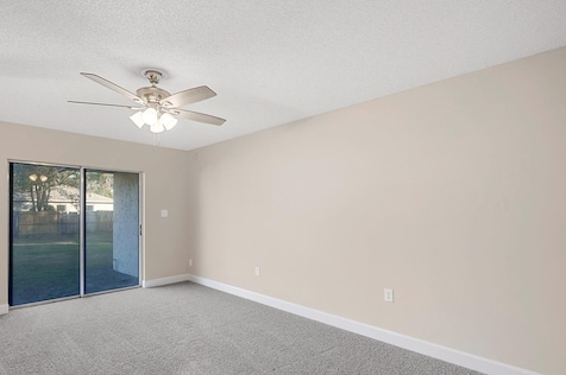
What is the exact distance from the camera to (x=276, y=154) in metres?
4.21

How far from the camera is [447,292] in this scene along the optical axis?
2.74m

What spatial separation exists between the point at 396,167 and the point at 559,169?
1.14 metres

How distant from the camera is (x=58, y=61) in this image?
7.30 ft

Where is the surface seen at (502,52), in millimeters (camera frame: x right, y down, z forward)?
(1565, -963, 2423)

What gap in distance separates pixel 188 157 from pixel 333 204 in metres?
3.20

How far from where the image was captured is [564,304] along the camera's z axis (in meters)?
2.26

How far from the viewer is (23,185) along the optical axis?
3894 mm

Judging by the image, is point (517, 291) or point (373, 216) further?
point (373, 216)

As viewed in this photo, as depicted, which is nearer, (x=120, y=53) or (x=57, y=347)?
(x=120, y=53)

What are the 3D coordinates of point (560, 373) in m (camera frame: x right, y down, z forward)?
(1.92, 1.31, 2.24)

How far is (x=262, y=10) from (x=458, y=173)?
2071mm

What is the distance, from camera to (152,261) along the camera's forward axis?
4.97 meters

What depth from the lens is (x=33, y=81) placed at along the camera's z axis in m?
2.54

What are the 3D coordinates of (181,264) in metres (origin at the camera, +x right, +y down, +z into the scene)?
(-1.88, 1.41, 5.38)

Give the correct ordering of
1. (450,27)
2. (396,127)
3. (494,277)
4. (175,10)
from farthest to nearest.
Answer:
(396,127) → (494,277) → (450,27) → (175,10)

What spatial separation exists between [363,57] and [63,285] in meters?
4.91

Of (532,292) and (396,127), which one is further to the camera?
(396,127)

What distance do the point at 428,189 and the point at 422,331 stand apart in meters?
1.31

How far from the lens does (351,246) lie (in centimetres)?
339

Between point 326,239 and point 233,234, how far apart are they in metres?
1.68

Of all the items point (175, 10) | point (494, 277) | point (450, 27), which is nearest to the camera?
point (175, 10)

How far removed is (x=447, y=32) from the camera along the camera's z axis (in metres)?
2.12
